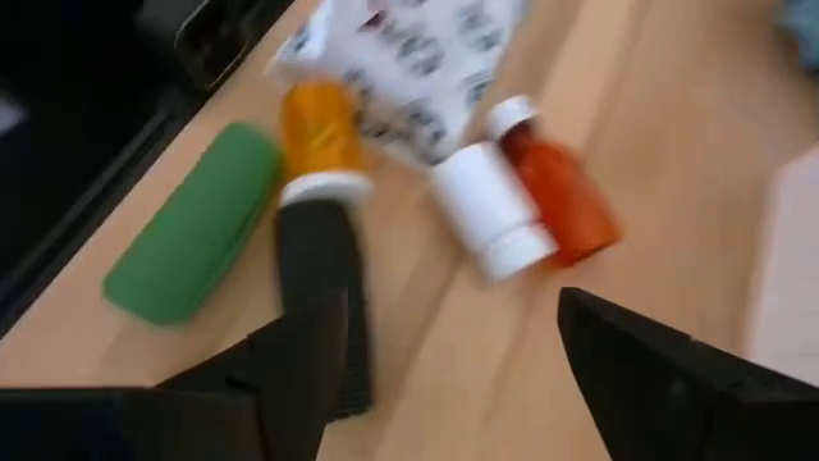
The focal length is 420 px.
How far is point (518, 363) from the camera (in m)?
0.227
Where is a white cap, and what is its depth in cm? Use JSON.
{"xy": [516, 110], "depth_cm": 24.4}
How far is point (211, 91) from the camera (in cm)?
25.1
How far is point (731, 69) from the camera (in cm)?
31.5
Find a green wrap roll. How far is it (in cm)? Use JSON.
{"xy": [166, 274], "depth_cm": 18.8}
